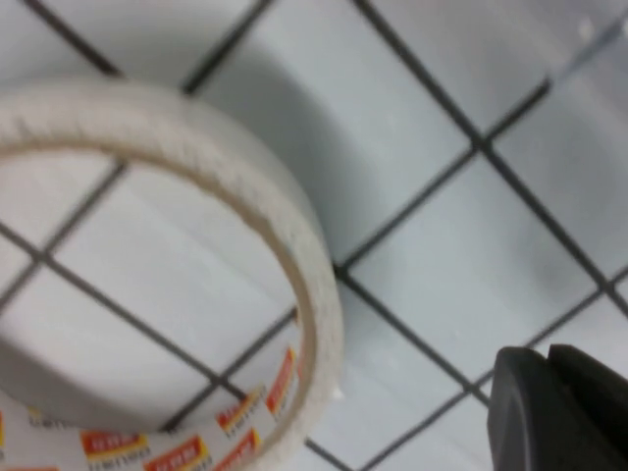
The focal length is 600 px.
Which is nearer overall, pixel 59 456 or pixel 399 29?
pixel 399 29

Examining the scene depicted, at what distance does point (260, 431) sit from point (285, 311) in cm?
2.7

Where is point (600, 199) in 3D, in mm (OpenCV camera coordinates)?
(60, -9, 129)

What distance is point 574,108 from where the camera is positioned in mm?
119

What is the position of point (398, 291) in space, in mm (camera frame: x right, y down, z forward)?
(18, 12, 135)

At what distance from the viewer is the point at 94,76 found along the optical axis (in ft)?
0.357

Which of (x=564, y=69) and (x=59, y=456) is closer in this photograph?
(x=564, y=69)

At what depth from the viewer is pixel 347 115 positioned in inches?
4.56

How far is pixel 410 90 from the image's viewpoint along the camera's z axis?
115 mm

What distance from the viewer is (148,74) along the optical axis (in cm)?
10.9

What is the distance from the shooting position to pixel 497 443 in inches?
4.37

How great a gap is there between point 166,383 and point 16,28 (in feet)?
0.267

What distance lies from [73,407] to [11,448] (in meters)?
0.015

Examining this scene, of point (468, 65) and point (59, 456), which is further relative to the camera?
point (59, 456)

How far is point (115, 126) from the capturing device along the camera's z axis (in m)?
0.100

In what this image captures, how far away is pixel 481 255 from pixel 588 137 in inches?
1.27

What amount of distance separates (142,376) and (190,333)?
0.017 m

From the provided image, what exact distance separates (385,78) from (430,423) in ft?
0.292

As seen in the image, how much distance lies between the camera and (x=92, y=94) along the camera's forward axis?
0.101 m

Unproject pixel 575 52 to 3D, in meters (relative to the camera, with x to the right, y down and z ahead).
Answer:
(0.049, -0.036, 0.114)

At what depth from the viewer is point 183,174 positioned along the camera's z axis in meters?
0.105
